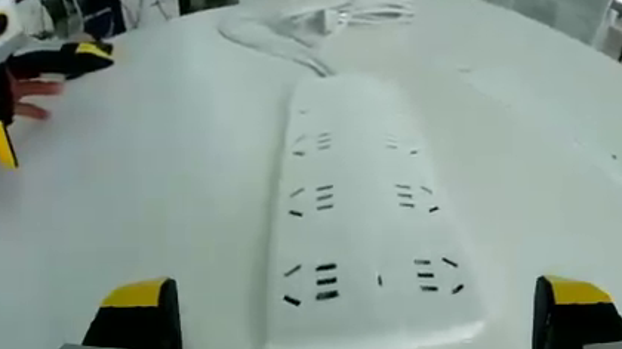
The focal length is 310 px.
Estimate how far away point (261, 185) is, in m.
0.190
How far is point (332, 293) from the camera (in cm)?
11.0
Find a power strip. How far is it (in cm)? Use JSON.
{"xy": [360, 225], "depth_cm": 13.7}
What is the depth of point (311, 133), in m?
0.197
